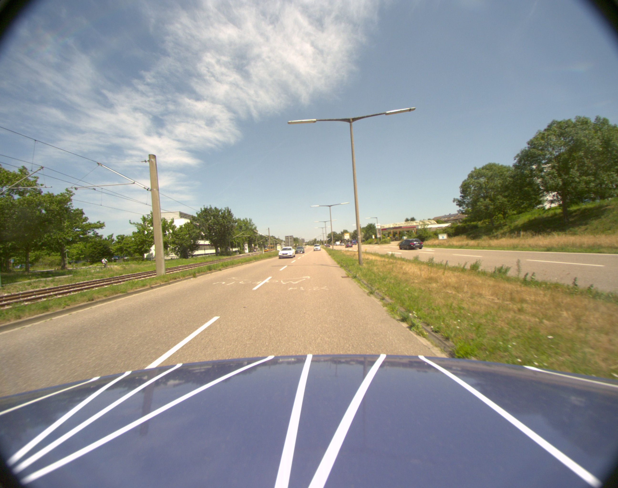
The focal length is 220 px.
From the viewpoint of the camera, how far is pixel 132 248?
56.6 metres

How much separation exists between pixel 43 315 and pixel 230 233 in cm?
5440

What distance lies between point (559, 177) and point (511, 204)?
7429 millimetres

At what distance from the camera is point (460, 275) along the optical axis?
8556 mm

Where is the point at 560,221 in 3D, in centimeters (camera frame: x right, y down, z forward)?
(2725, -266, 2366)

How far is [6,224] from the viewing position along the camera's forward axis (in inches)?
766

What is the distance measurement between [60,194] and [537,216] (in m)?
55.6

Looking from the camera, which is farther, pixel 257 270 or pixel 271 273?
pixel 257 270

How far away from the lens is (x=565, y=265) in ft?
31.6

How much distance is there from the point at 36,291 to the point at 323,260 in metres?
19.9

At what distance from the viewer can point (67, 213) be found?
22.6 meters

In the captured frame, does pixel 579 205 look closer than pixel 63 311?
No

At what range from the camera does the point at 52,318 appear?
5214 mm

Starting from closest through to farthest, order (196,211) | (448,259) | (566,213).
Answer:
(448,259)
(566,213)
(196,211)

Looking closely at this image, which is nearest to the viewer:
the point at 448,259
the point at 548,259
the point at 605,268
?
the point at 605,268

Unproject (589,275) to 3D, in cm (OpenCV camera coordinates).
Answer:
(976, 100, 758)

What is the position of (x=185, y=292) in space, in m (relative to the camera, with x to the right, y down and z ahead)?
(-4.70, 1.75, 8.20)

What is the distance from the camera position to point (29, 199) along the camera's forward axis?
18.7 metres

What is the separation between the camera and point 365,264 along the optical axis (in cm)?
1405

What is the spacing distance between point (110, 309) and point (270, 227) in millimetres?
58841

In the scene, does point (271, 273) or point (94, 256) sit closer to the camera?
point (271, 273)

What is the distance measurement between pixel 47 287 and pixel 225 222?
41.5 m

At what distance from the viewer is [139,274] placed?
2053cm
